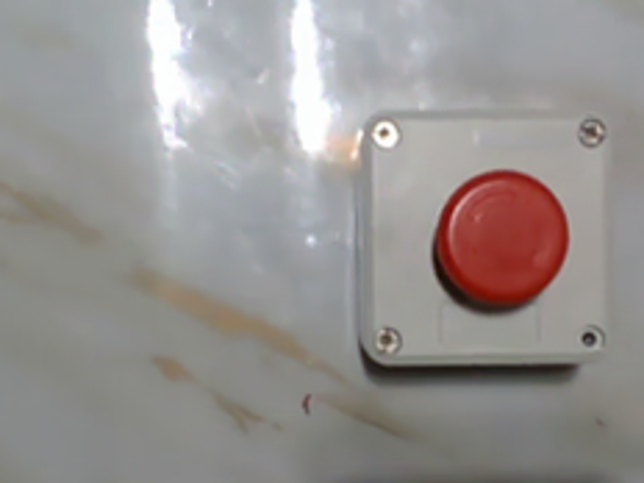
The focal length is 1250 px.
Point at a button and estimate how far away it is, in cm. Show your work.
Location: (503, 223)
Edge pixels: (453, 287), (548, 193)
Size in pixels = sqrt((548 - 453)^2 + (287 - 193)^2) = 134 px
Actual size ≈ 3.5 cm
Distance = focal length * actual size / size in pixels = 1250 * 3.5 / 134 = 32.6 cm
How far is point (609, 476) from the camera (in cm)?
43.2
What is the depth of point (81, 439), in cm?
42.2
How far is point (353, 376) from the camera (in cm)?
42.5
